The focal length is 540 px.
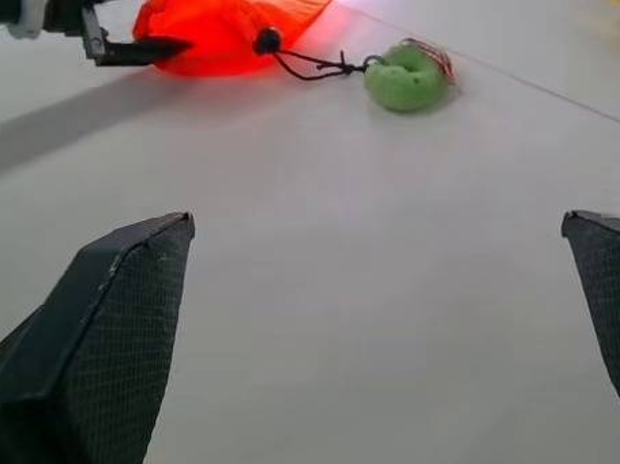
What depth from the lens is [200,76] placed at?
0.400 metres

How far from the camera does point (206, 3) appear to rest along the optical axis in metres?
0.384

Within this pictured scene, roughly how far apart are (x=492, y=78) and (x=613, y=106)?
0.258ft

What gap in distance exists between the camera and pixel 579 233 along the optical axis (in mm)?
95

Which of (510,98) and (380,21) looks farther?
(380,21)

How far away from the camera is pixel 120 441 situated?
7.1cm

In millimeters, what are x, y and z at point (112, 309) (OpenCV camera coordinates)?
(-25, 10, 69)

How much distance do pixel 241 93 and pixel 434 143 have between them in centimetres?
14.6

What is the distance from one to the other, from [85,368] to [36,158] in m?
0.300

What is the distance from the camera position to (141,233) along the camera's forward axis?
84mm

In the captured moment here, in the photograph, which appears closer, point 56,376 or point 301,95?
point 56,376

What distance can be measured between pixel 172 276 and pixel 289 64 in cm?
33.8

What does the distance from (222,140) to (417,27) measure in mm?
220

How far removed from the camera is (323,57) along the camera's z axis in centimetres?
40.6

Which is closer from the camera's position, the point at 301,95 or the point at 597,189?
the point at 597,189

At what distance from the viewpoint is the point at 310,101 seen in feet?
1.153

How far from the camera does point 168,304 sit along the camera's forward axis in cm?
8.8

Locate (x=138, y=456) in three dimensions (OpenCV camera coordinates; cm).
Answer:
(-2.3, 3.0, 7.6)

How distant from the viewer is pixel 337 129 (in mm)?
321

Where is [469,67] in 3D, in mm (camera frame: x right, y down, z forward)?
(113, -117, 371)

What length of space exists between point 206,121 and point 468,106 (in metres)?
0.165

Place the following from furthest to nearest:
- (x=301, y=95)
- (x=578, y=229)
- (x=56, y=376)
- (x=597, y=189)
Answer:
(x=301, y=95), (x=597, y=189), (x=578, y=229), (x=56, y=376)

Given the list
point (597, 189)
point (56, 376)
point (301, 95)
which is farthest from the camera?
point (301, 95)
